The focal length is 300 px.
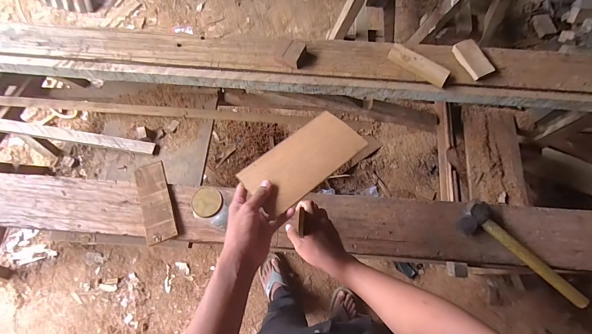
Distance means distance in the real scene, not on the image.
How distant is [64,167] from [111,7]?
38.13 inches

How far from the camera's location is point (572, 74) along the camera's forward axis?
0.800 metres

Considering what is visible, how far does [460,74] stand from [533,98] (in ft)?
0.630

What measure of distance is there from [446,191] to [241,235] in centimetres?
79.5

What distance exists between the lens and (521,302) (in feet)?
4.122

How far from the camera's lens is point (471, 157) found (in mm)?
1024

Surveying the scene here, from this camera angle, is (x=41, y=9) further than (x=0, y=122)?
Yes

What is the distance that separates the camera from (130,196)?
0.773 meters

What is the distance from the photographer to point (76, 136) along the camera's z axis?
1.057 m

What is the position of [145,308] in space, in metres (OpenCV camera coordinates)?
(-0.657, 0.621, 1.313)

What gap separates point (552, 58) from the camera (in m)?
0.817

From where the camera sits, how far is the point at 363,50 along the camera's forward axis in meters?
0.887

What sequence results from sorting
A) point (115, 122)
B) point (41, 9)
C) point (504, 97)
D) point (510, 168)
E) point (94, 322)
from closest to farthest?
1. point (504, 97)
2. point (510, 168)
3. point (115, 122)
4. point (94, 322)
5. point (41, 9)

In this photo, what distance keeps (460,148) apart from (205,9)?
1535 millimetres

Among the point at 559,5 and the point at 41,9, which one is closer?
the point at 559,5

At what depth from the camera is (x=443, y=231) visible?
70.2cm

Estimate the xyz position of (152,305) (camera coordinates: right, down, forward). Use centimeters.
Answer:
(-63.5, 60.9, 132.1)

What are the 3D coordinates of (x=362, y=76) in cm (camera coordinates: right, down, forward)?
(19.0, -25.8, 85.4)

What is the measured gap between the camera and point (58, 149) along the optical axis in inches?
58.01

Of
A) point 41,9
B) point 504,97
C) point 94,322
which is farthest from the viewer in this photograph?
point 41,9

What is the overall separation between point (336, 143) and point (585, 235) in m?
0.647

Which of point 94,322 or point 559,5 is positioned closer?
point 94,322

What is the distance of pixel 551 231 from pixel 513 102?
0.356 meters
